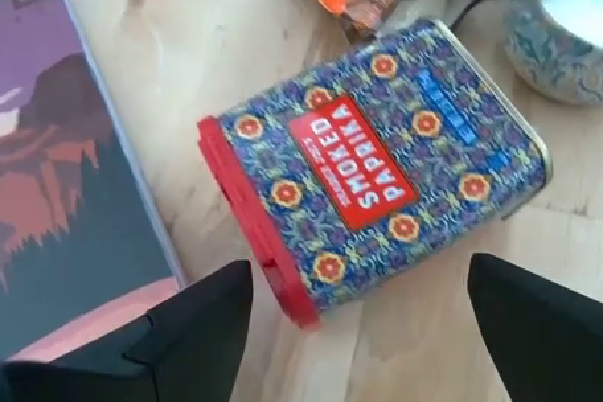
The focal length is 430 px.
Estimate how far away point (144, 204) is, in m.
0.150
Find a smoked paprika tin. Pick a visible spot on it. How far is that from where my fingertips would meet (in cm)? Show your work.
Where the fingertips would meet: at (359, 278), depth ≈ 11.0 cm
Smoked paprika tin: at (378, 154), depth ≈ 11.8 cm
Forward = object depth − fingertip depth = 11.8 − 11.0 = 0.8 cm
Right of the fingertips ≈ 0.6 cm
Down from the fingertips ≈ -3.3 cm
Total distance = √(forward² + right² + down²) = √(0.8² + 0.6² + (-3.3)²) = 3.4 cm
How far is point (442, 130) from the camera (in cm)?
11.8
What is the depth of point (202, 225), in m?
0.157
